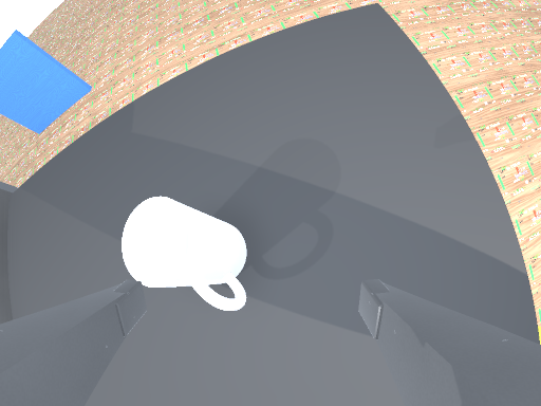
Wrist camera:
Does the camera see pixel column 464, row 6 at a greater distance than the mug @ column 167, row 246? Yes.
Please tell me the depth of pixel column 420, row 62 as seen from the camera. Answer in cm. 28.5cm.
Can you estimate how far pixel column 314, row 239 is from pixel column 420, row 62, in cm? 25.8cm.
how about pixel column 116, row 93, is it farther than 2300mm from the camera No.
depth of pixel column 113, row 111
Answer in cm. 134.9cm.
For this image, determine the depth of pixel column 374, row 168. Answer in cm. 27.2cm.
